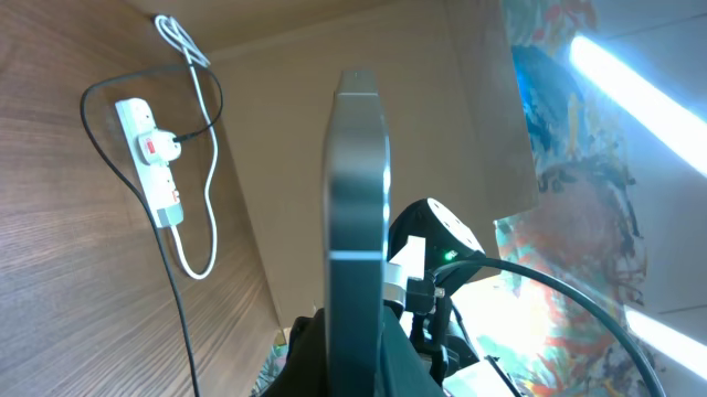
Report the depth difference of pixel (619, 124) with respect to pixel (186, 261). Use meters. 1.66 meters
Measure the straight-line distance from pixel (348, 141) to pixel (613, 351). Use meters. 3.10 meters
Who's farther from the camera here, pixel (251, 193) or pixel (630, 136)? pixel (630, 136)
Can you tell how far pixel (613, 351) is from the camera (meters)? 2.39 meters
